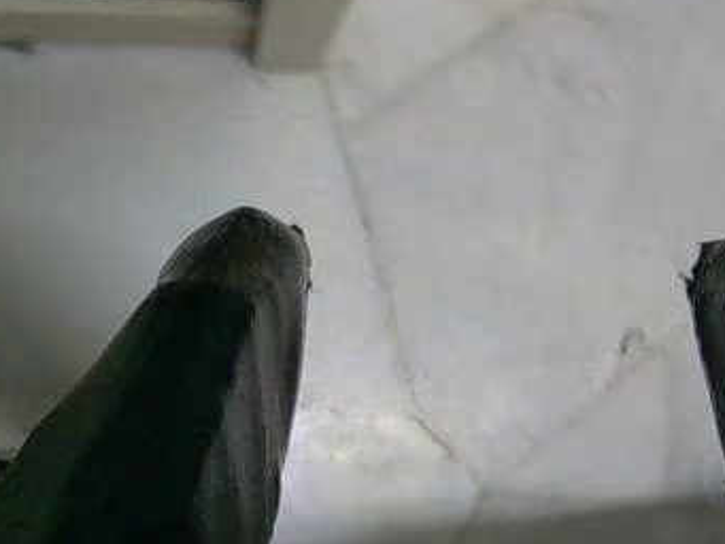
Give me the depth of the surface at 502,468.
~67.2 centimetres
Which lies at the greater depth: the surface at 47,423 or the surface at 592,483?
the surface at 592,483
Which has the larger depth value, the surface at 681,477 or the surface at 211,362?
the surface at 681,477
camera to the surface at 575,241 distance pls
~67.7 centimetres
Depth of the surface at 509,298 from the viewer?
~66.7 centimetres
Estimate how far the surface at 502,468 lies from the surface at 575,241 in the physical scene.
~18.5 centimetres
